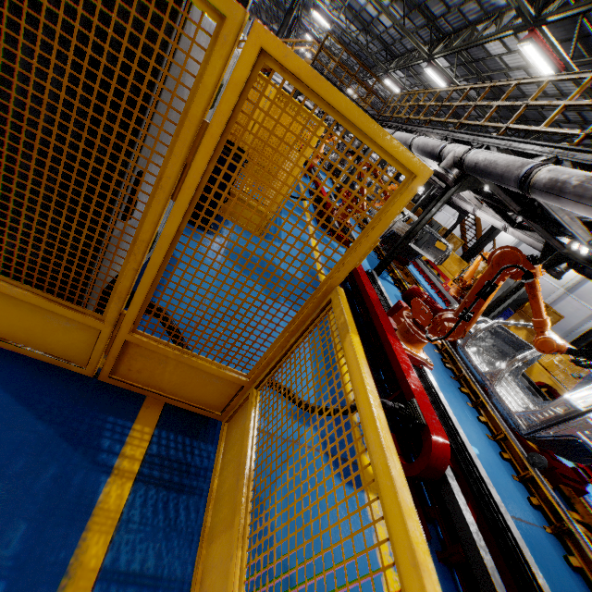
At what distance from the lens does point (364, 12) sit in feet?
61.9

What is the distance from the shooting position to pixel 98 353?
6.37ft

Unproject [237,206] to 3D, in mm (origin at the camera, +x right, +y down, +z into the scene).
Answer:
(-1080, -1641, 5441)

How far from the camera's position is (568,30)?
997 centimetres

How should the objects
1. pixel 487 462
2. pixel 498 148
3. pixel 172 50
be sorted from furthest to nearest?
pixel 498 148
pixel 487 462
pixel 172 50

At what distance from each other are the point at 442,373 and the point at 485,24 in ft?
50.3

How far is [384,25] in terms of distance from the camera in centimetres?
1862

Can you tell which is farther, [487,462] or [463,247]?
[463,247]

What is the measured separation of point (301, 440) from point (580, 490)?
4.97 m

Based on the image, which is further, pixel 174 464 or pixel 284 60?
pixel 174 464

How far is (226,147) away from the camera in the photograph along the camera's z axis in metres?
4.10

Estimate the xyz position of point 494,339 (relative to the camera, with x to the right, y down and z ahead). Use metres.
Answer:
(4.44, 0.98, 6.62)

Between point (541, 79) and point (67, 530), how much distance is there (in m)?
9.73

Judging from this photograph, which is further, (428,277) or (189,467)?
(428,277)

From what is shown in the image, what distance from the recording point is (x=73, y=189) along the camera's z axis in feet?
4.89

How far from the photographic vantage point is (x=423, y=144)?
8109 mm

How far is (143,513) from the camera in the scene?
167 cm

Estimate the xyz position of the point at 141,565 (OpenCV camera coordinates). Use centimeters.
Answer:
(-79, 138, 152)

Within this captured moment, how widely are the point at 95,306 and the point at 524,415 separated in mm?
5865

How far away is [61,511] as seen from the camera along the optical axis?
150 cm

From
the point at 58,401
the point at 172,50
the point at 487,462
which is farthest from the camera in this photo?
the point at 487,462

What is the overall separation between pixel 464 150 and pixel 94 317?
7.44m

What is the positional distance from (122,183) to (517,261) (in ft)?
14.2
